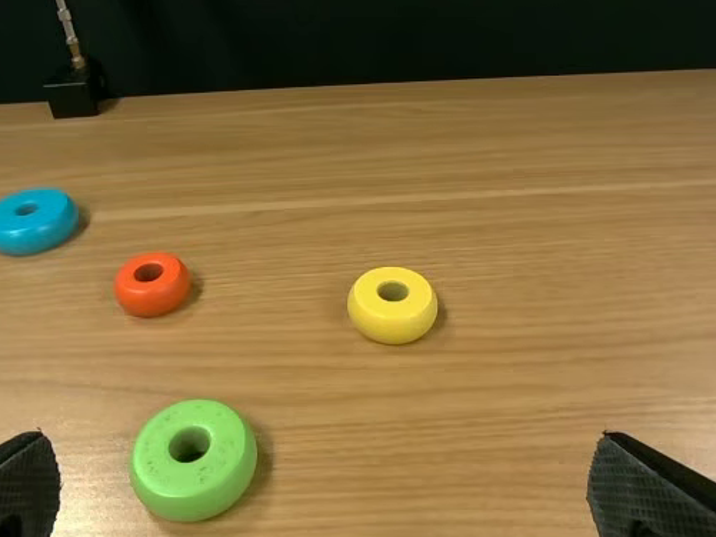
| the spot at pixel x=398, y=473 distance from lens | 9.6 in. |
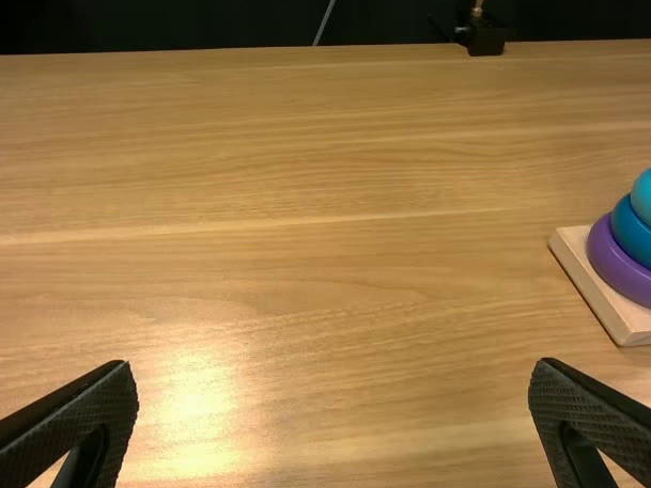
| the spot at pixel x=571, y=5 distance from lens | 22.9 in. |
